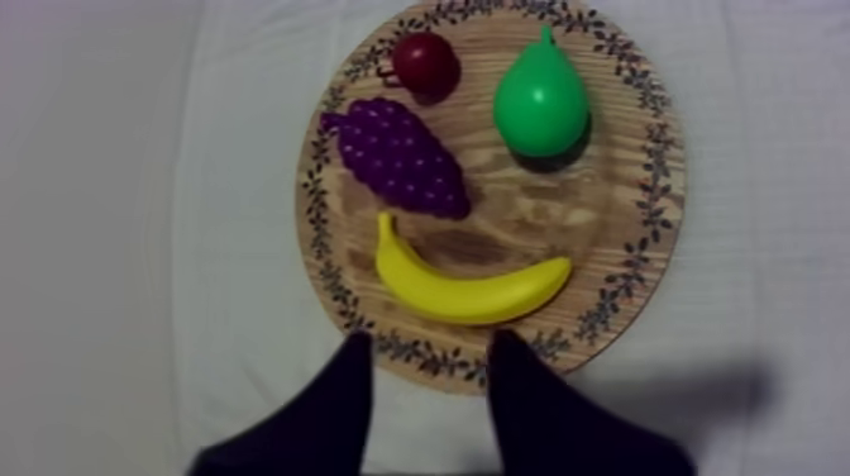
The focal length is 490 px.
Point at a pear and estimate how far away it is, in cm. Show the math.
Pixel: (543, 105)
Edge pixels: (514, 61), (567, 151)
Apparent span = √((567 − 514)² + (151 − 61)²) = 104 px
Physical span ≈ 6.9 cm
Distance = focal length × physical span / apparent span = 490 × 6.9 / 104 = 32.5 cm
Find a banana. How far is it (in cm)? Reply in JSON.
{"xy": [468, 293], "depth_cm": 33.4}
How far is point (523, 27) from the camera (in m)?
0.359
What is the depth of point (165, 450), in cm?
51.0
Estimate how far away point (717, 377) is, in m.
0.284
